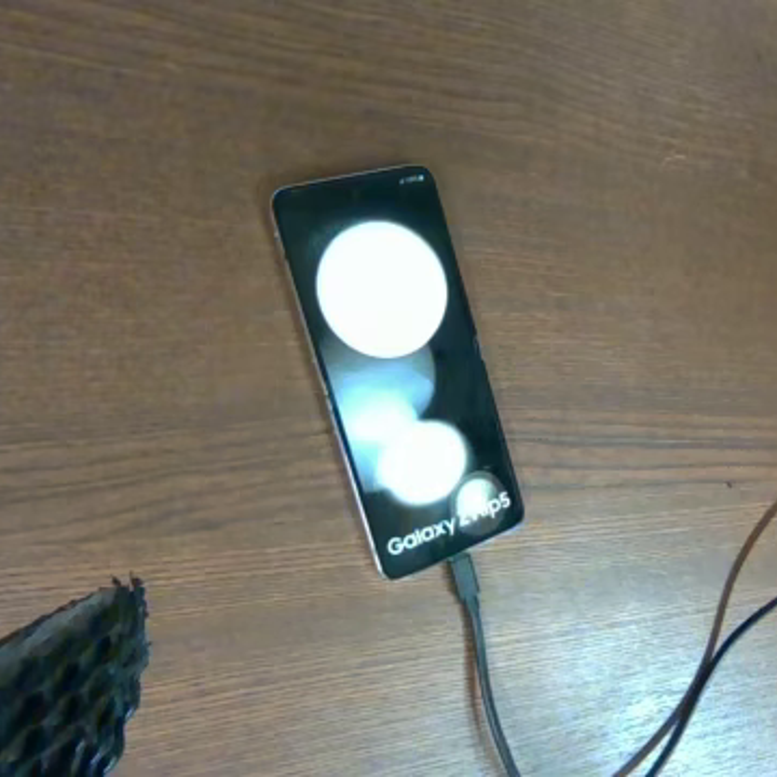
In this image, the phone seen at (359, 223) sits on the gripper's left.
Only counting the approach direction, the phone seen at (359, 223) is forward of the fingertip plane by 216mm.
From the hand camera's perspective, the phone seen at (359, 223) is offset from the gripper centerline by 7mm up.
